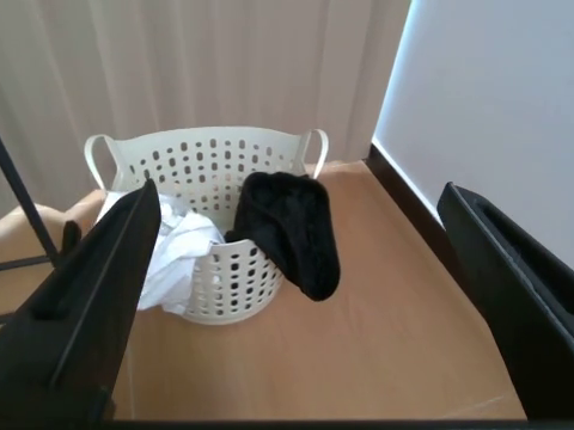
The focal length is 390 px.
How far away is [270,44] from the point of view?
3.288 ft

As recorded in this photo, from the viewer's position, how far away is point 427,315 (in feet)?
3.225

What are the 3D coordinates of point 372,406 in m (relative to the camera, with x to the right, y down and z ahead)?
(0.176, 0.395, 0.807)

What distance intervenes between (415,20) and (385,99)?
0.254 meters

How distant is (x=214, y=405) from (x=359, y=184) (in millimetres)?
850

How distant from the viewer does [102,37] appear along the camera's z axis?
0.849 metres

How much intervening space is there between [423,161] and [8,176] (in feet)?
3.308

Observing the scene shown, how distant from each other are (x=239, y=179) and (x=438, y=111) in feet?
1.800

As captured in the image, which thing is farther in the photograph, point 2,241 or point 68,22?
point 2,241

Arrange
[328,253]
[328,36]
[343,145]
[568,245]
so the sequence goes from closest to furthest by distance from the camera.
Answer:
[328,253]
[568,245]
[328,36]
[343,145]

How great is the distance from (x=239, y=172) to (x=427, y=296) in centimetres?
58.4

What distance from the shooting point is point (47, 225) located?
108.6 cm

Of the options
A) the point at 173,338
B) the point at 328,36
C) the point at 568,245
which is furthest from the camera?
the point at 328,36

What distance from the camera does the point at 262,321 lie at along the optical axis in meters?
0.928

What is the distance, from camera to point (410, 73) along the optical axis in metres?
1.110

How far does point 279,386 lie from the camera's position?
822 mm

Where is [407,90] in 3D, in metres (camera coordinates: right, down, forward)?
(0.347, -0.362, 1.142)

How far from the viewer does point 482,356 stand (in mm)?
915

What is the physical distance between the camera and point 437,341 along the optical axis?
36.74 inches

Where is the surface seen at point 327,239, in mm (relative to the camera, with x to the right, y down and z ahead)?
(67, 41, 657)

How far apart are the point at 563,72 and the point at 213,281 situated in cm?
74.2

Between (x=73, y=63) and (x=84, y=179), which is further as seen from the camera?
(x=84, y=179)

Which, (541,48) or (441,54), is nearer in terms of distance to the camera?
(541,48)
